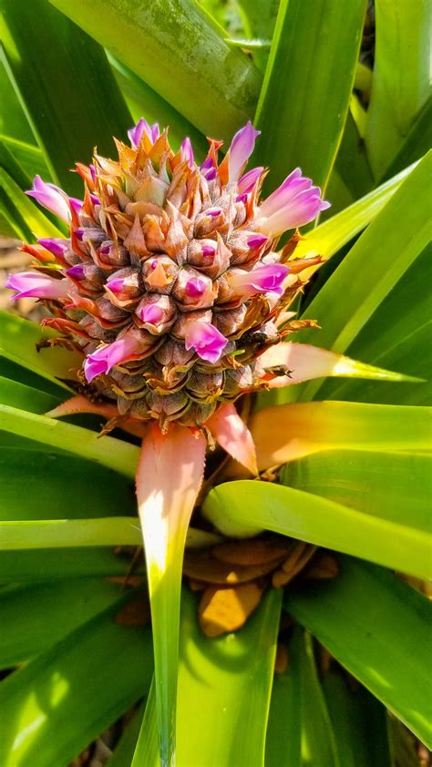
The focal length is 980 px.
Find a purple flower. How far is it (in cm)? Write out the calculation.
Pixel: (291, 205)
Edge pixels: (260, 228), (318, 187)
Span in the image = √((318 − 260)² + (228 − 187)²) = 71 px
Real span ≈ 2.0 cm
Depth = focal length × real span ÷ span in the image = 980 × 2.0 ÷ 71 = 27.6 cm
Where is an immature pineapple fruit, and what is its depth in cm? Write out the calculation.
Pixel: (169, 274)
Edge pixels: (137, 416), (210, 140)
Span in the image = √((210 − 137)² + (416 − 140)²) = 285 px
Real span ≈ 7.8 cm
Depth = focal length × real span ÷ span in the image = 980 × 7.8 ÷ 285 = 26.8 cm
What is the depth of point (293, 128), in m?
0.326
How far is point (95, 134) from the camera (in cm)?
33.4
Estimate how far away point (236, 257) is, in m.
0.266
